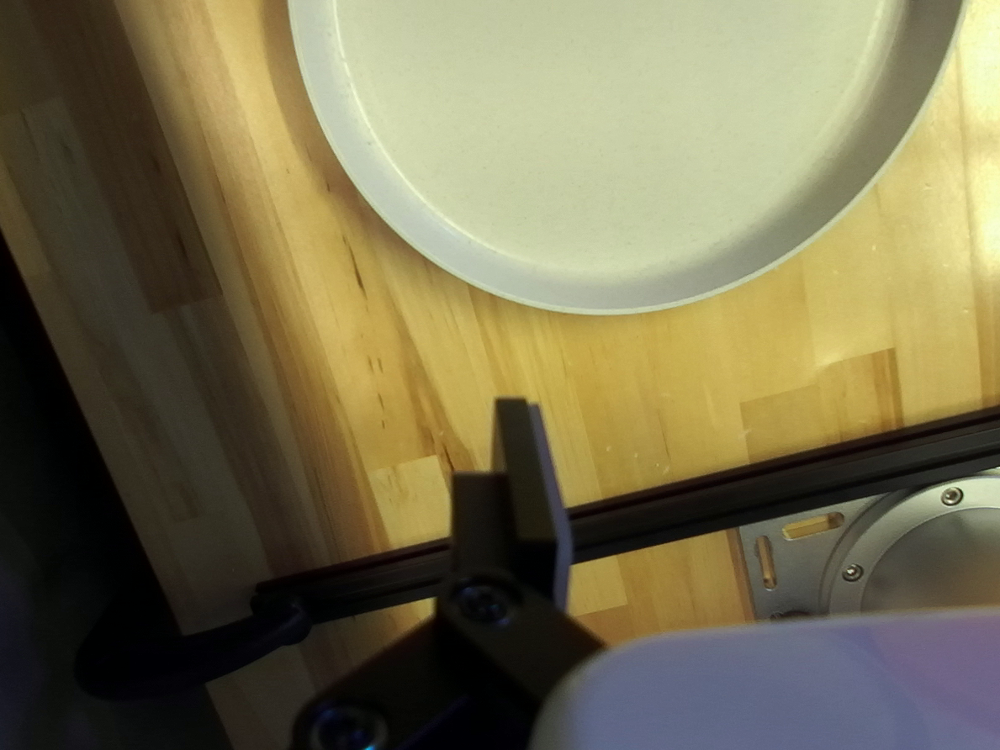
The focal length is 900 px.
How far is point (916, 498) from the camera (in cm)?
40.9
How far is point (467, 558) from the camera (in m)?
0.116
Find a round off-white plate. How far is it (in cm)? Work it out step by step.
Location: (611, 125)
Edge pixels: (328, 138), (903, 138)
Size in the image = 903 - 328 = 575 px
Physical size ≈ 22.3 cm
Depth = focal length × physical size / size in the image = 900 × 22.3 / 575 = 34.9 cm
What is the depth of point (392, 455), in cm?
42.1
